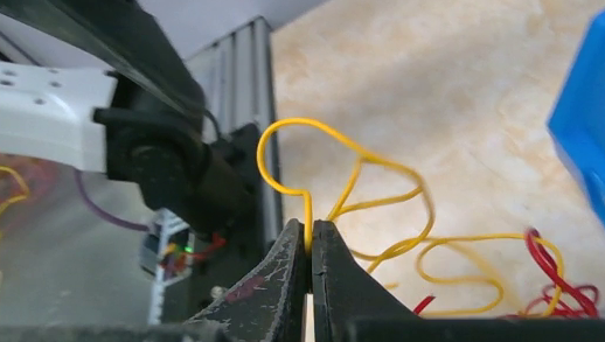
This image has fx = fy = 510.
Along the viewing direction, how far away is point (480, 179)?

Approx. 34.8 centimeters.

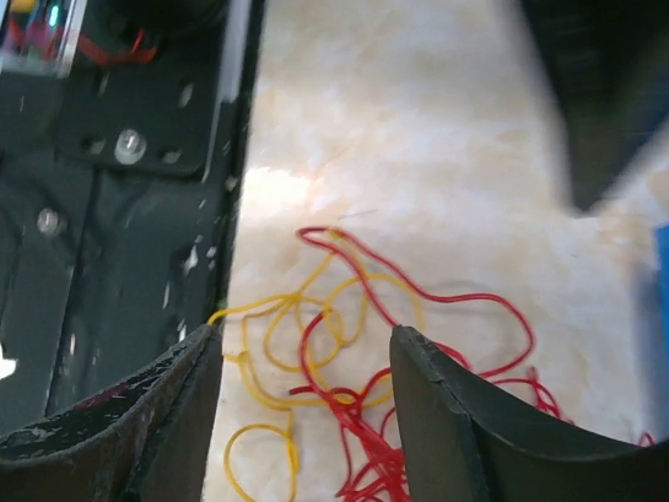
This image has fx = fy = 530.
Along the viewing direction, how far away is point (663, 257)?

Approx. 26.2 centimeters.

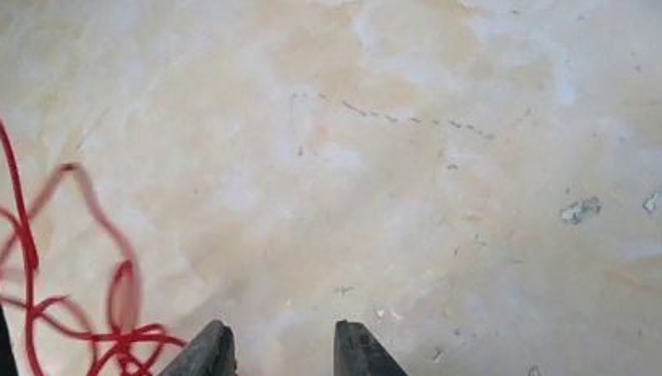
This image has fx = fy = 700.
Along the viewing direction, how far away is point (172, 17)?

Approx. 27.2 centimeters.

